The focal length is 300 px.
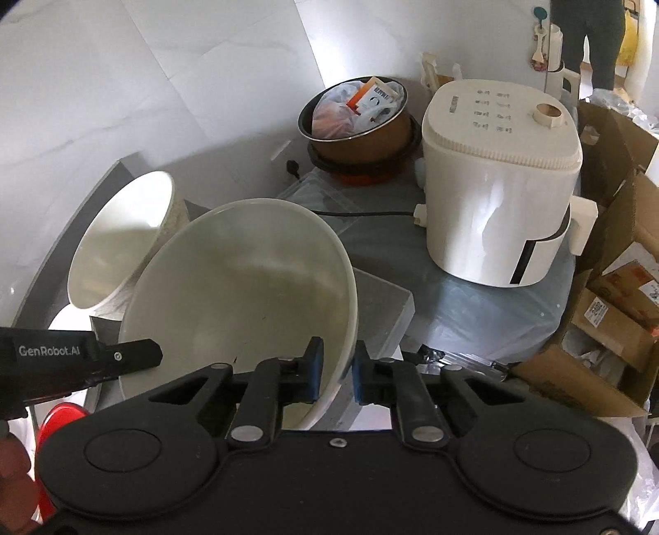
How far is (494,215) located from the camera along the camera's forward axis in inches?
12.46

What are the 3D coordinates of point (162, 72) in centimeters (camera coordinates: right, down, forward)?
(-32.2, -36.2, 39.8)

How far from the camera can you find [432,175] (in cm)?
34.3

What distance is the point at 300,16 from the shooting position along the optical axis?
0.574 m

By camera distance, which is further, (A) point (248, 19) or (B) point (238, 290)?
(A) point (248, 19)

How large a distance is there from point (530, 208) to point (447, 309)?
0.785ft

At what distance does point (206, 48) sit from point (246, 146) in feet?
0.838

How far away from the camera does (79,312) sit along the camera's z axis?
18.6 centimetres

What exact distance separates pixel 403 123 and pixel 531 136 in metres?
0.320

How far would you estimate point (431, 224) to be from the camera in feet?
1.402

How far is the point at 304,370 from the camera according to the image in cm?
9.7

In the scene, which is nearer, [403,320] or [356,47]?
[403,320]

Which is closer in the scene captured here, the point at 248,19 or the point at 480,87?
the point at 480,87

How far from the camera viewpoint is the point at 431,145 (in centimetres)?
30.3

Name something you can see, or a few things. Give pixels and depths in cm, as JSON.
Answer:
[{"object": "white electric cooker", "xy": [498, 185], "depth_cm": 27.9}, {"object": "brown pot", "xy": [374, 145], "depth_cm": 53.2}]

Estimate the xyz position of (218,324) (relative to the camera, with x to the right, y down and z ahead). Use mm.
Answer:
(-83, 36, 196)

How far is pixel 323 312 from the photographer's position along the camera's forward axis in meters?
0.179
